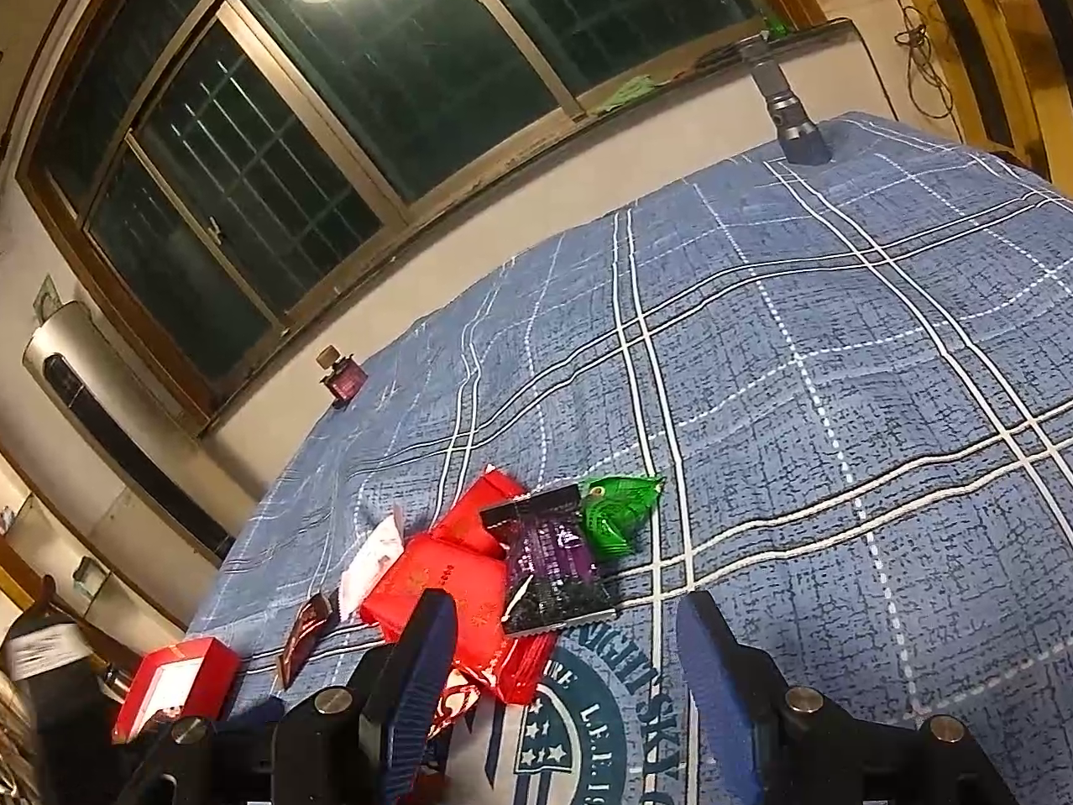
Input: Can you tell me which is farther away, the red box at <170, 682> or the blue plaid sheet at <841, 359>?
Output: The red box
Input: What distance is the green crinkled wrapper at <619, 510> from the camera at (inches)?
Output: 8.7in
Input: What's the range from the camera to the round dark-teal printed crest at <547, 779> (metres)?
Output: 0.161m
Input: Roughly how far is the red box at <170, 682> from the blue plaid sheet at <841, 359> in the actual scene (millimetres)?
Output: 645mm
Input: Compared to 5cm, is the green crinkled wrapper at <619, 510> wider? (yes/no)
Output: No
